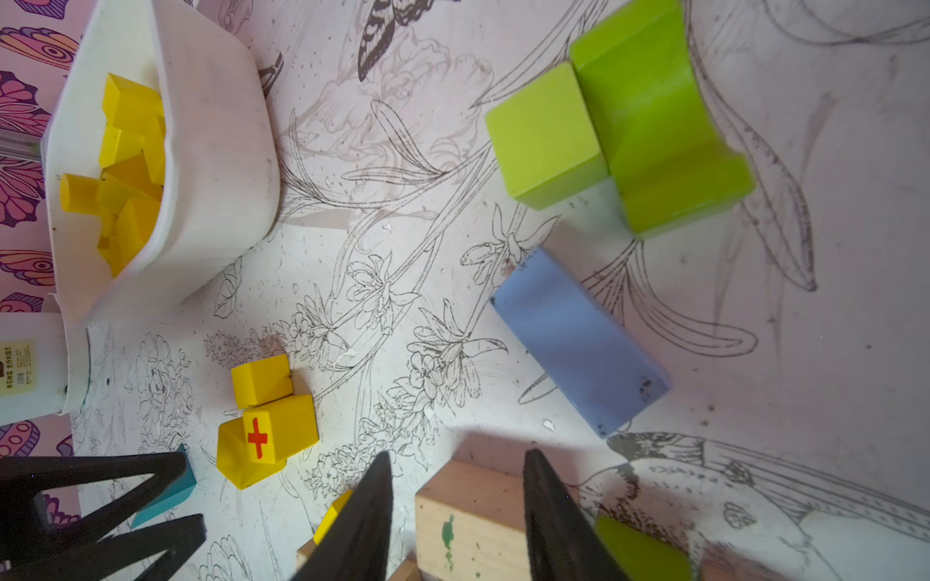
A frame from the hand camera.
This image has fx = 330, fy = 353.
1. Suppose the lime green arch block at (679, 174) gets packed so it sits right over the bare tan wooden block at (470, 501). In the photo, does the lime green arch block at (679, 174) move left or right?
left
2. Which direction, left or right as seen by the camera, moves the bare tan wooden block at (470, 501) horizontally farther from the lime green arch block at (679, 174)?
left
